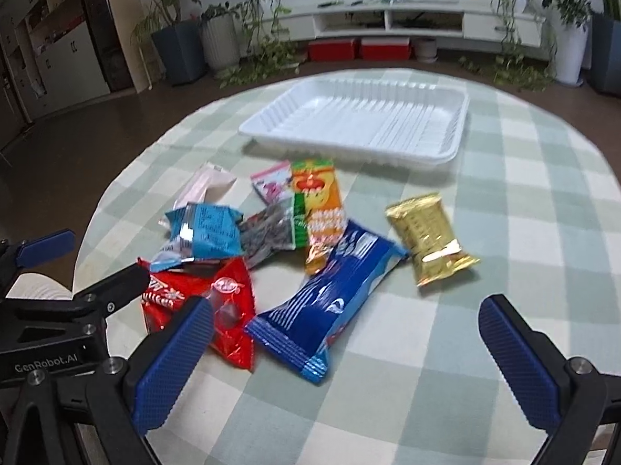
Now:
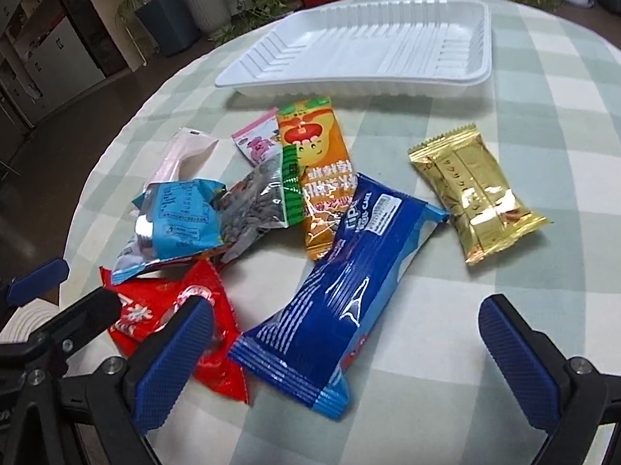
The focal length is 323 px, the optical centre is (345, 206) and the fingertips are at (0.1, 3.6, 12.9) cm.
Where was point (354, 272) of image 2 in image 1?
[340, 281]
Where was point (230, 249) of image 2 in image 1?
[249, 260]
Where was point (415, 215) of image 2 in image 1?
[385, 250]
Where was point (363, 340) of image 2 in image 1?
[341, 328]
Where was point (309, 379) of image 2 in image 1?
[303, 349]
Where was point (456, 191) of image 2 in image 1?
[416, 237]
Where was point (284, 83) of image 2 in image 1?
[296, 141]
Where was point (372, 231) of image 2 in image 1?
[355, 256]
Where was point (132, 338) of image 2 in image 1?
[169, 309]
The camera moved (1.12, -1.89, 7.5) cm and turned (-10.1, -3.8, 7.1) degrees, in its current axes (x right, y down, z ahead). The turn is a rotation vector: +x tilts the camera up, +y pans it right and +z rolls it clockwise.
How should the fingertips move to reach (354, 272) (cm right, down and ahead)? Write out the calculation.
In image 1: (340, 281)
Lens distortion: small
With the camera's turn undone = (340, 281) rotated by (10.1, 3.8, -7.1) degrees = (367, 222)
Disparity in y = 222 − 272 = -50 px
Pixels from centre = 222 − 206 = 16 px
Depth = (focal length × move down − pixels from centre × move ahead) ÷ disparity = (323 × (-1.89) − 16 × 7.5) ÷ (-50) = (-610.47 − 120) ÷ (-50) = -730.47 ÷ (-50) = 14.6 cm
Right of the camera = (x − centre x) × depth ÷ focal length = (354 − 345) × 14.6 ÷ 323 = 0.4 cm
Down from the camera = (y − centre y) × depth ÷ focal length = (272 − 206) × 14.6 ÷ 323 = 3.0 cm
From the fingertips = (right, down, depth) − fingertips = (0.4, 3.0, 14.6) − (0.1, 3.6, 12.9) = (0.3, -0.6, 1.7) cm
If I closed now, would that point be between the fingertips? no
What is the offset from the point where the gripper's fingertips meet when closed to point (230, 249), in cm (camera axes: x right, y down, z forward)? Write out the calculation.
In image 1: (249, 260)
Lens distortion: small
With the camera's turn undone = (249, 260) rotated by (10.1, 3.8, -7.1) degrees = (277, 212)
Disparity in x = 277 − 230 = 47 px
Pixels from centre = 277 − 345 = -68 px
Depth = (focal length × move right − pixels from centre × move ahead) ÷ disparity = (323 × 1.12 − (-68) × 7.5) ÷ 47 = (361.76 − (-510)) ÷ 47 = 871.76 ÷ 47 = 18.5 cm
Right of the camera ≈ -7.0 cm
Down from the camera ≈ 2.6 cm
From the fingertips = (right, down, depth) − fingertips = (-7.0, 2.6, 18.5) − (0.1, 3.6, 12.9) = (-7.1, -1.0, 5.6) cm
If I closed now, would that point be between the fingertips? no
